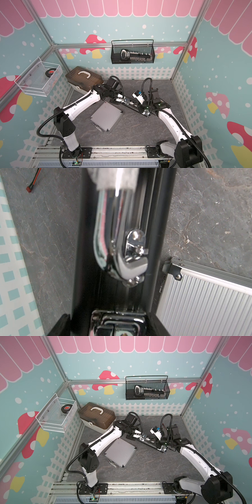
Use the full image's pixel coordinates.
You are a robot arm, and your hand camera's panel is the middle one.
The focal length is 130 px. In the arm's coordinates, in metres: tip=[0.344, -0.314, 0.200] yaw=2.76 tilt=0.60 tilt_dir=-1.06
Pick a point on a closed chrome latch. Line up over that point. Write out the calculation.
Closed chrome latch: pixel (116, 333)
Spot straight below the gripper: (109, 321)
Gap right in the picture: about 0.013 m
Gap up in the picture: about 0.005 m (measured in the arm's xy plane; from this camera angle, the point appears below the landing spot)
Picture right, in the arm's axes = (cos(yaw), sin(yaw)) = (cos(2.76), sin(2.76)) = (-0.928, 0.372)
Picture up, in the arm's axes = (-sin(yaw), cos(yaw)) = (-0.372, -0.928)
Move = gap right * picture right + gap up * picture up = 0.013 * (-0.928, 0.372) + 0.005 * (-0.372, -0.928) = (-0.014, 0.000) m
New position = tip + move = (0.344, -0.314) + (-0.014, 0.000) = (0.330, -0.314) m
Length of the move = sqrt((-0.014)^2 + 0.000^2) = 0.014 m
Already lined up (within 0.02 m)? 0.014 < 0.02, so yes
